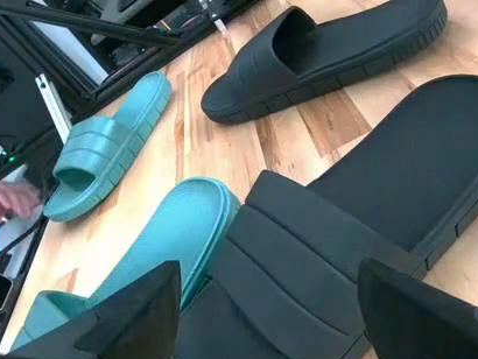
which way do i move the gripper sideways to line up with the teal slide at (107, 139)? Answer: left
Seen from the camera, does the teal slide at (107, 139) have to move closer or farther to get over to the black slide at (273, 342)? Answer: closer
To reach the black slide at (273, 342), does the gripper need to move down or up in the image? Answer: down
